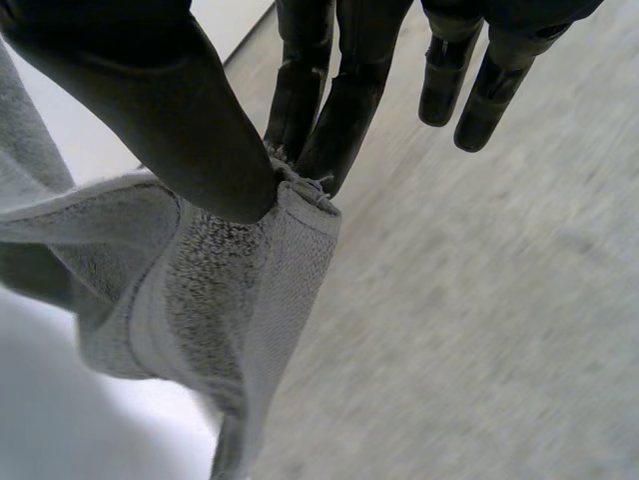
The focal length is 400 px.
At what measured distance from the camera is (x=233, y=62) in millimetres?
965

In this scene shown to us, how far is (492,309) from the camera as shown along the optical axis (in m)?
0.529

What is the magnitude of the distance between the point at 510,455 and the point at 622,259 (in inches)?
10.86

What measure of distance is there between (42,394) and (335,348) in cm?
38.8

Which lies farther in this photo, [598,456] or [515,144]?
[515,144]

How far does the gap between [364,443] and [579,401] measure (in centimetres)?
27.2

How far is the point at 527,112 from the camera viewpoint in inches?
23.74

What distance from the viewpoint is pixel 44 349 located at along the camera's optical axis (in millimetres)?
537

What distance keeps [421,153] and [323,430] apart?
0.463 m

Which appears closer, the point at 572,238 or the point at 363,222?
the point at 572,238

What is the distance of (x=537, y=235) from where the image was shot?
0.536 metres

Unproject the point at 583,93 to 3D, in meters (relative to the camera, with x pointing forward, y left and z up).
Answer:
(0.574, -0.395, 0.211)

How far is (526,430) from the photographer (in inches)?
18.36

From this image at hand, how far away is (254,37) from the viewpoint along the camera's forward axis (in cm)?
95.8

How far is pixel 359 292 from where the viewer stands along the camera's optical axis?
2.049 ft

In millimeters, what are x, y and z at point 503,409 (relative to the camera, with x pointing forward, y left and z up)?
(484, -233, -214)

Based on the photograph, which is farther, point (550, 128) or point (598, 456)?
point (550, 128)

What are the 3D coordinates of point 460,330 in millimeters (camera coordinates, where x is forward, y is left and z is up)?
(539, -199, -129)

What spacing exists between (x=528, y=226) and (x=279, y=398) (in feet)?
1.486

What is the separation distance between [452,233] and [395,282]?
0.113 m

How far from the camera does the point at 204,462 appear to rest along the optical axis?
1.878 ft
